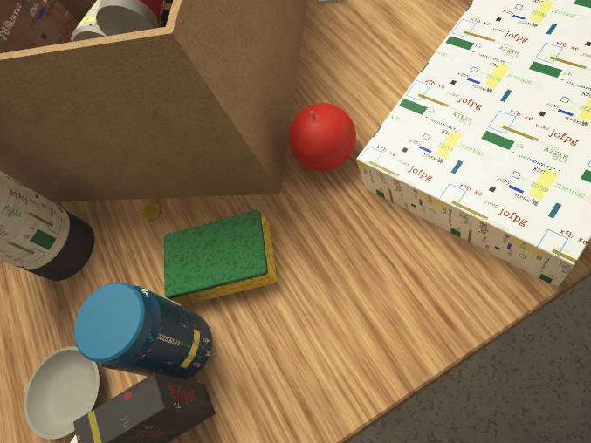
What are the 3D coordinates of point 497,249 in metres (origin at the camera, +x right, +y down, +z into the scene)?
(0.168, 0.024, 0.382)

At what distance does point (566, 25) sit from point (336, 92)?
0.739ft

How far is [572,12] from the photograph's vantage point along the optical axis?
40.7cm

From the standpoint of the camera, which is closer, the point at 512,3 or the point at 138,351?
the point at 138,351

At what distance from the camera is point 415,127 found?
404 mm

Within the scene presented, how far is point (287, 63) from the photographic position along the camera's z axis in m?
0.51

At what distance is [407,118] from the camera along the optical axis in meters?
0.41

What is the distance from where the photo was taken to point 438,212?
39.3 centimetres

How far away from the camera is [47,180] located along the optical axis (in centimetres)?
51.9

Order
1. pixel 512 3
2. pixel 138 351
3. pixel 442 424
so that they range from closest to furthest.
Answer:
pixel 138 351 < pixel 512 3 < pixel 442 424

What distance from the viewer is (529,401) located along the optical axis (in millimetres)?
947

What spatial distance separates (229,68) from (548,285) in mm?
313

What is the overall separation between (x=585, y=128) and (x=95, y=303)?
40.3 cm

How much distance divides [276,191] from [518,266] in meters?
0.24

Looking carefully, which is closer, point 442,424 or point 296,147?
point 296,147

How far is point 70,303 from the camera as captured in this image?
503mm

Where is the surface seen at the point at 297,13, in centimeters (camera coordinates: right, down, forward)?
(0.2, -24.7, 55.0)
